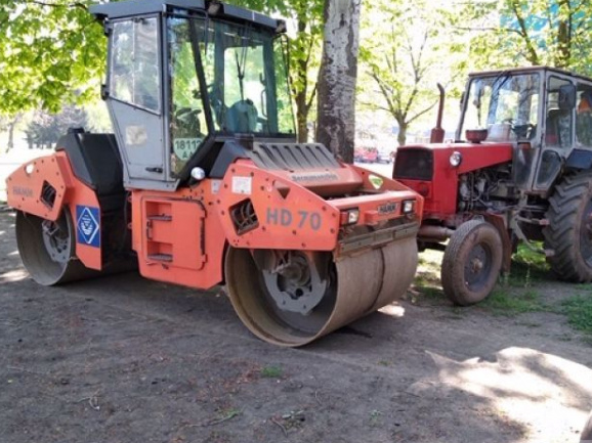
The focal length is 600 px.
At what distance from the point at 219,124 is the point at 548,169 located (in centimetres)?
437

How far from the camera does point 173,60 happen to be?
529 centimetres

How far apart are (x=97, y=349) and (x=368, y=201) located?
96.6 inches

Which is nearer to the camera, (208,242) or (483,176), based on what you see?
(208,242)

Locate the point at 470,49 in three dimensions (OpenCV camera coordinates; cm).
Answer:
(441, -434, 1485)

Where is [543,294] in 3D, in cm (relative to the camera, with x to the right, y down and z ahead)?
(286, 84, 687)

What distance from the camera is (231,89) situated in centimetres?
552

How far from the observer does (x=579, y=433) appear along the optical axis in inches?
138

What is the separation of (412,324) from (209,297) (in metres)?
2.23

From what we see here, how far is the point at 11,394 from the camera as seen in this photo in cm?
400

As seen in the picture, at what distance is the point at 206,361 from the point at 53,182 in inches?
121

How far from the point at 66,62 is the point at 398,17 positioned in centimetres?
1083

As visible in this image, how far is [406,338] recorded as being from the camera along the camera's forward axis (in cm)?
516

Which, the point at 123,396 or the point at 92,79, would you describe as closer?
the point at 123,396

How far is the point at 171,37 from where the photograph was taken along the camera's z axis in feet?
17.3

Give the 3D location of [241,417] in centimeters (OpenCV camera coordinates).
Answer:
(-33, 119, 368)

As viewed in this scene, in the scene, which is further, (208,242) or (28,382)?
(208,242)

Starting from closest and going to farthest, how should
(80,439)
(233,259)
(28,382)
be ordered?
(80,439) → (28,382) → (233,259)

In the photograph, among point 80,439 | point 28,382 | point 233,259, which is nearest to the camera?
point 80,439

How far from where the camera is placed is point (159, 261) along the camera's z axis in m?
5.61

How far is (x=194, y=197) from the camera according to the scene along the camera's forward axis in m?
5.34

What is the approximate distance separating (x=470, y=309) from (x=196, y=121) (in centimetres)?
331

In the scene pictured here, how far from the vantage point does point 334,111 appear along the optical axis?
7541 mm
